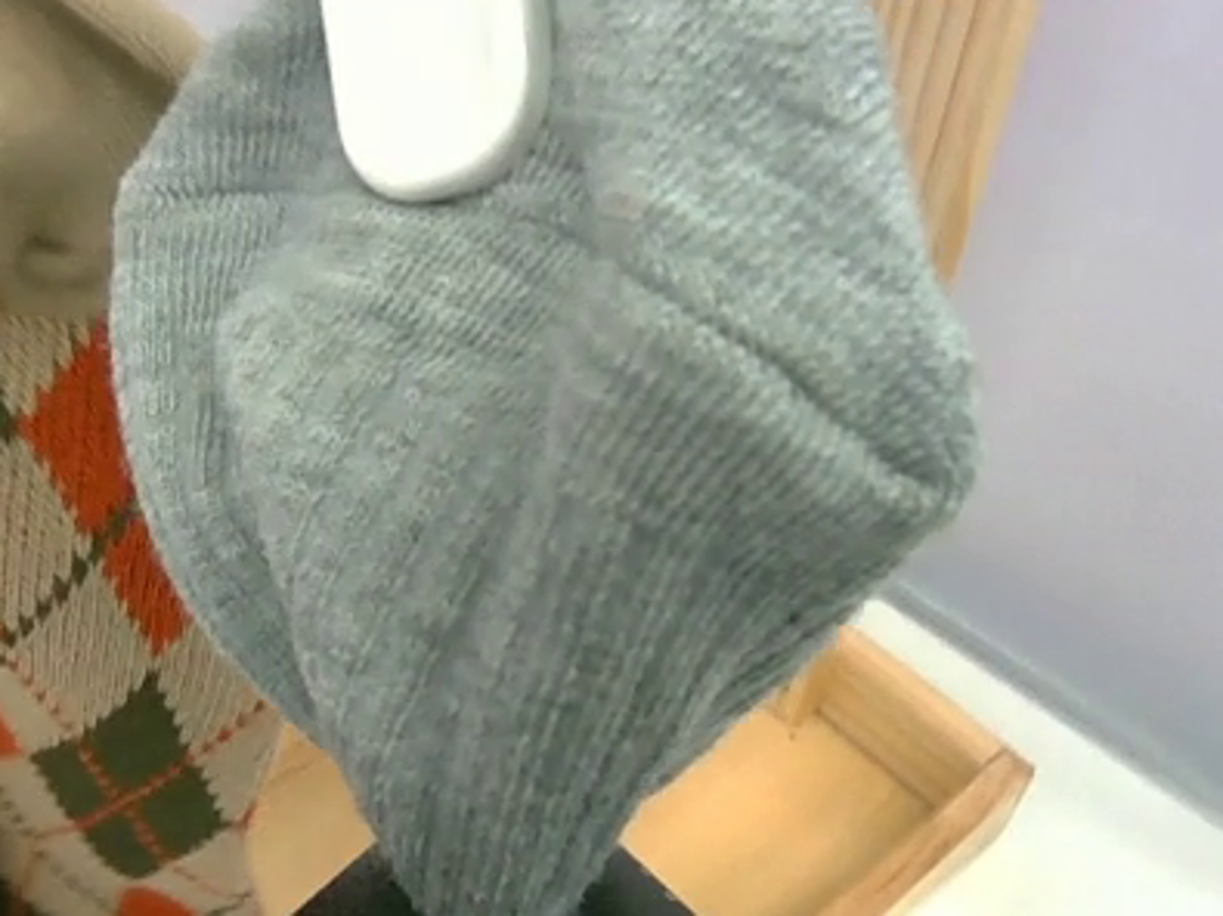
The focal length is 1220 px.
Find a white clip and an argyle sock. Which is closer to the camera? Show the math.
White clip: at (435, 10), depth ≈ 6.9 cm
Argyle sock: at (47, 694), depth ≈ 17.3 cm
Compare the depths: 6.9 < 17.3
Closer: white clip
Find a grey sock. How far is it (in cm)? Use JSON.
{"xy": [530, 468], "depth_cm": 7.3}
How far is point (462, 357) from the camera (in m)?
0.07
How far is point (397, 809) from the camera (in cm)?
8.2
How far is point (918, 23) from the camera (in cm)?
34.2
